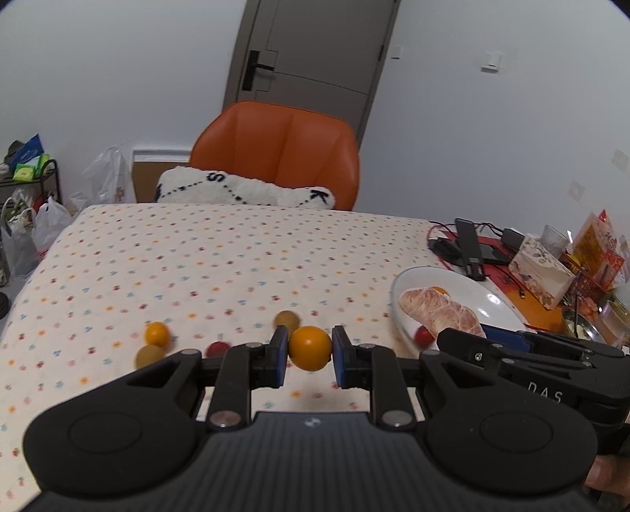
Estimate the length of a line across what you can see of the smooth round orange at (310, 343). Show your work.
True size ≈ 2.2 cm
Endpoints: (305, 370), (314, 326)
Size in the image = √((314 - 305)² + (370 - 326)²) = 45 px
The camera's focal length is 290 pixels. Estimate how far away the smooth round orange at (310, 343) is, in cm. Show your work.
Depth = focal length · true size / size in the image = 290 · 2.2 / 45 = 14.2 cm
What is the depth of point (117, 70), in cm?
103.1
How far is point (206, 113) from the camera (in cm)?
137.6
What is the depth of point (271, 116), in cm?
76.9
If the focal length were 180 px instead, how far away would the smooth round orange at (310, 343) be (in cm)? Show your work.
Depth = focal length · true size / size in the image = 180 · 2.2 / 45 = 8.8 cm
